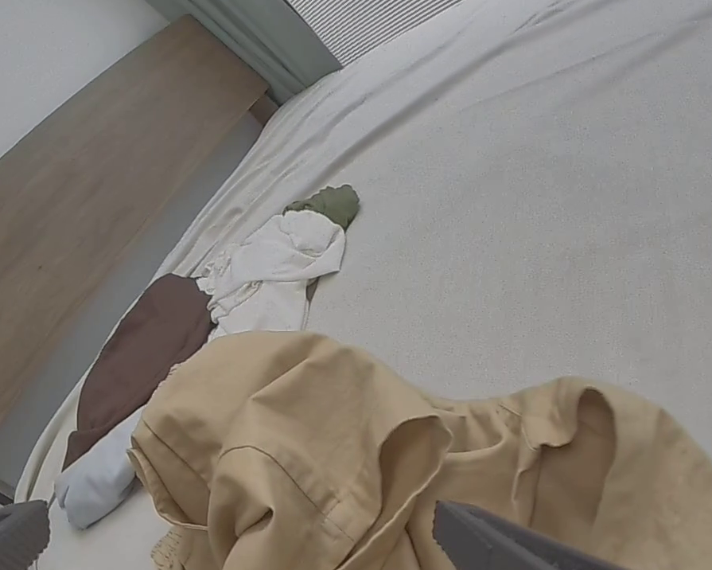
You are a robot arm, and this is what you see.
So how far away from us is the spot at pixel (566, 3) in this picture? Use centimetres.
Approximately 56.5 cm
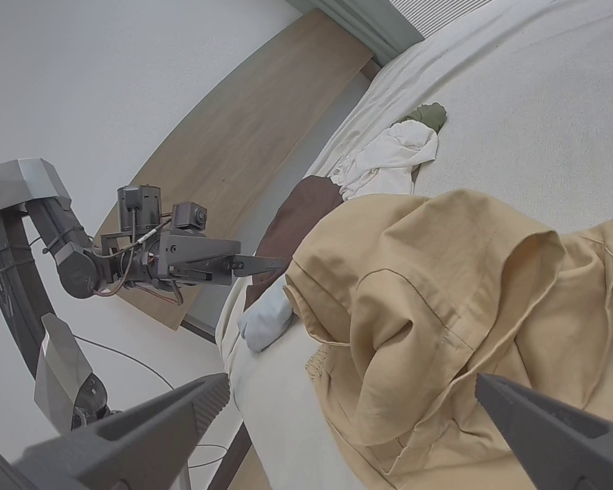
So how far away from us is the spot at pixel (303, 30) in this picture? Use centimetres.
Approximately 102.5 cm
